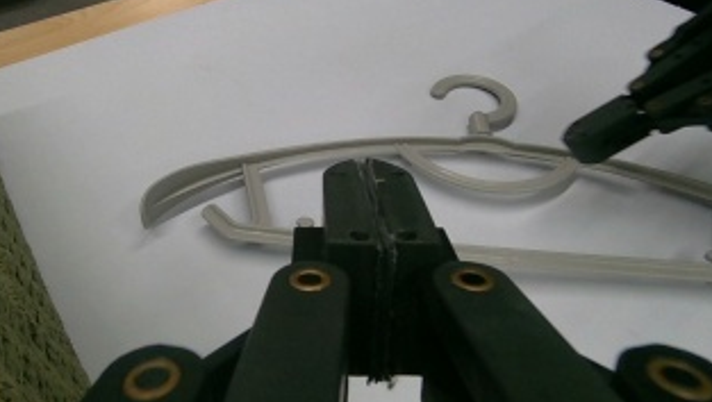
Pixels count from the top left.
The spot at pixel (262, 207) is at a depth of 30.0 cm.
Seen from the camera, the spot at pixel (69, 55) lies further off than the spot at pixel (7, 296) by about 22.5 cm.
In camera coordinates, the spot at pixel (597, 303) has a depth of 28.2 cm.
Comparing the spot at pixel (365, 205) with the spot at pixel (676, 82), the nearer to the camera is the spot at pixel (365, 205).
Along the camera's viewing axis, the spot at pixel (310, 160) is 33.1 cm out.
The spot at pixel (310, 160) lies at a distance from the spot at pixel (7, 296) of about 20.2 cm.
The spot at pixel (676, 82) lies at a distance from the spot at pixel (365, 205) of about 26.0 cm.
